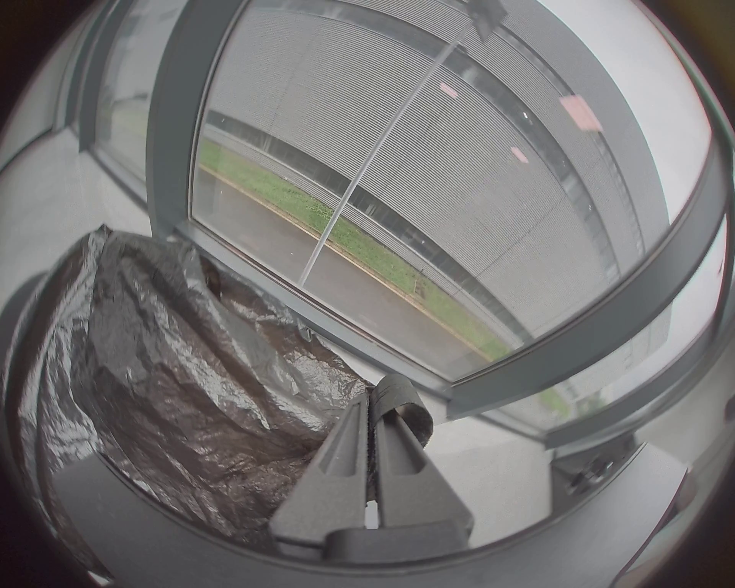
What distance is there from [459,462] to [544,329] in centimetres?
67.7

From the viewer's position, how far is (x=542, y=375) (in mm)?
525

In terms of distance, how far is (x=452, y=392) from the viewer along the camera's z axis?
844mm

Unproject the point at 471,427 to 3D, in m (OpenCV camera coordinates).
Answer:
(0.539, 0.688, 0.838)

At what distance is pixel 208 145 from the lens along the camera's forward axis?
0.417 metres

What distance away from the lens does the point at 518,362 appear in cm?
63.5

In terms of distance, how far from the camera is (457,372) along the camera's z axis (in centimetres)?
82.6

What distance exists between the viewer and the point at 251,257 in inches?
27.23

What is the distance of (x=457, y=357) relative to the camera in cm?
82.7

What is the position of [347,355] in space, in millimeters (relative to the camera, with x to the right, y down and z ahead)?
(-78, 232, 744)

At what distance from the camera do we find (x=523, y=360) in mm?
621

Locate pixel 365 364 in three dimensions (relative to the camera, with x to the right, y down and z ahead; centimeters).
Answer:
(-0.9, 27.0, 74.3)

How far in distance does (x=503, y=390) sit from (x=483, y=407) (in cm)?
10.6

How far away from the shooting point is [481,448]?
2.578ft
